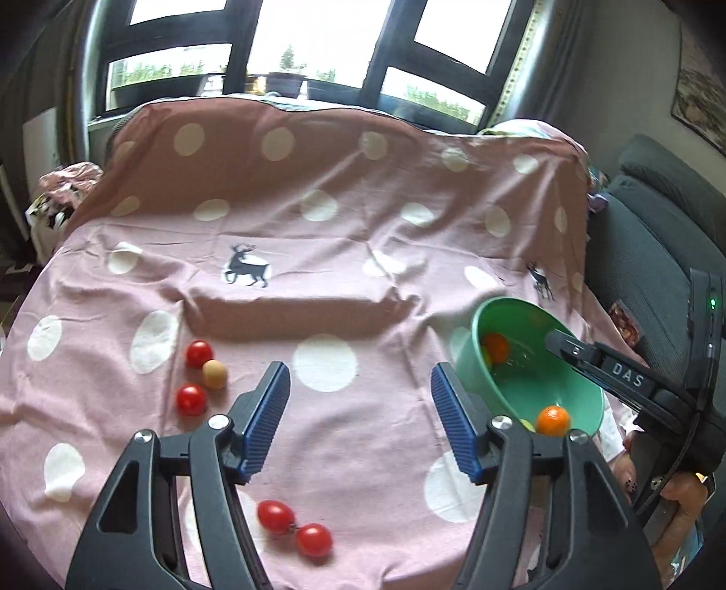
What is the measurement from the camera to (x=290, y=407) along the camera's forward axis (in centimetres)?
23.7

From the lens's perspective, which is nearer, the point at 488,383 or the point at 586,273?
the point at 488,383

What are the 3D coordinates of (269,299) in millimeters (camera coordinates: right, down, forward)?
(-101, 2, 285)

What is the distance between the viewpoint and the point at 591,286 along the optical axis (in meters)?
0.57

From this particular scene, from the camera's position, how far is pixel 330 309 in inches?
12.14

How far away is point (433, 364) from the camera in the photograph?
0.28m

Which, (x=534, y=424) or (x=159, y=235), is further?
(x=159, y=235)

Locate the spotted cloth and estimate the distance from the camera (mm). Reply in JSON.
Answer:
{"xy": [327, 254], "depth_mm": 411}

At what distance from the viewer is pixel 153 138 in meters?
0.37

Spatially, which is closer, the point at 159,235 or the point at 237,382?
the point at 237,382

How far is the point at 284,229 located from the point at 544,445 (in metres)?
0.43

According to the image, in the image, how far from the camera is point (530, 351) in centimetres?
33.6

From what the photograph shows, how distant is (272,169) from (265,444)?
20.02 inches

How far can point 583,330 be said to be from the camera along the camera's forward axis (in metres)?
0.44

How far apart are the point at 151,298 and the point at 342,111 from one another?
0.50 metres

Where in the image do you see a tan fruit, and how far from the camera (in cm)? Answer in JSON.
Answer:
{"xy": [214, 373], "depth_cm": 21.7}

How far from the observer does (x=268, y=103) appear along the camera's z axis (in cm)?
42.5

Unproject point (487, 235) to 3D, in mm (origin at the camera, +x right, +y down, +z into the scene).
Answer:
(271, -134, 558)

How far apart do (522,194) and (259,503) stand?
0.72 metres
